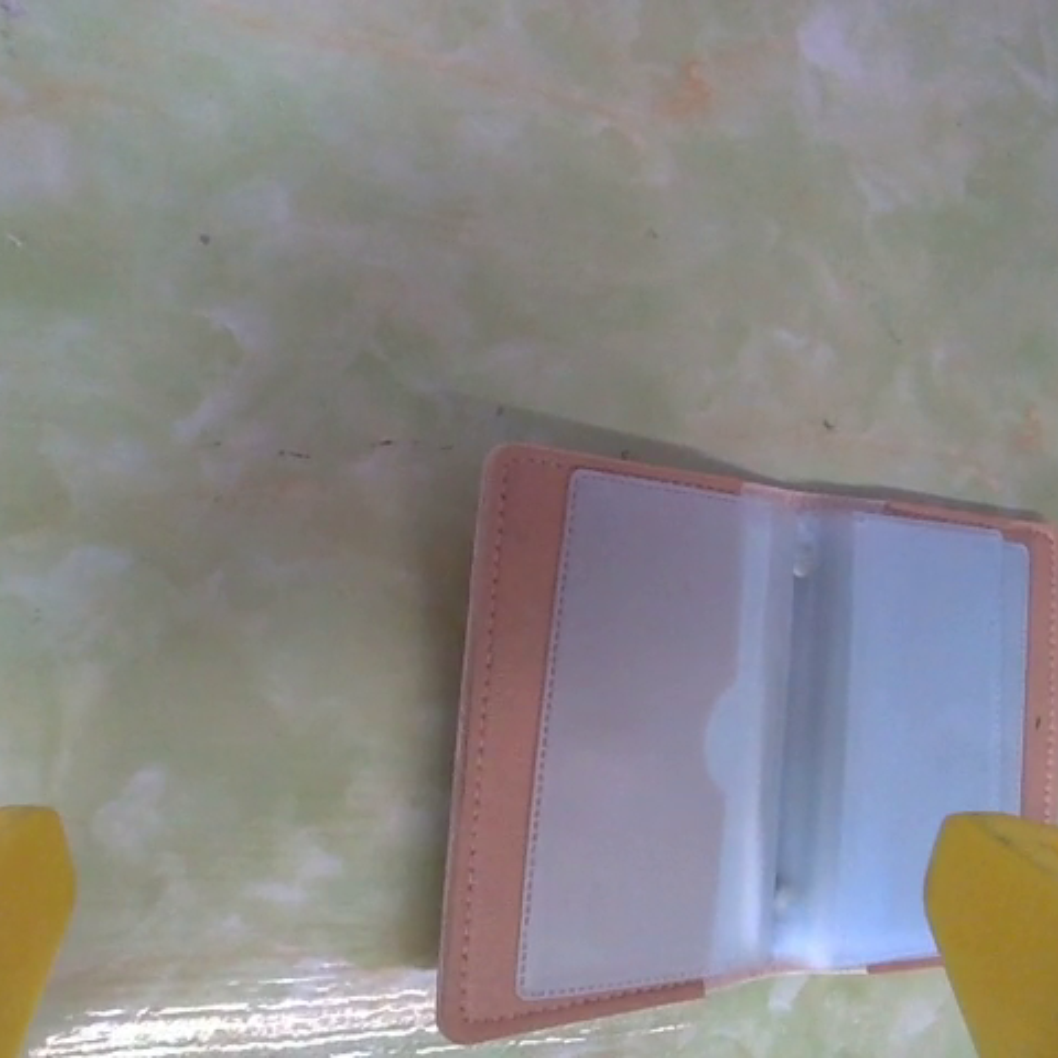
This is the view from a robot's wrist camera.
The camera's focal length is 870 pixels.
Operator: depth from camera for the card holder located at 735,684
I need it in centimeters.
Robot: I'd say 17.9 cm.
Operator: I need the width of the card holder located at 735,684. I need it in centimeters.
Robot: 10.2 cm, roughly.
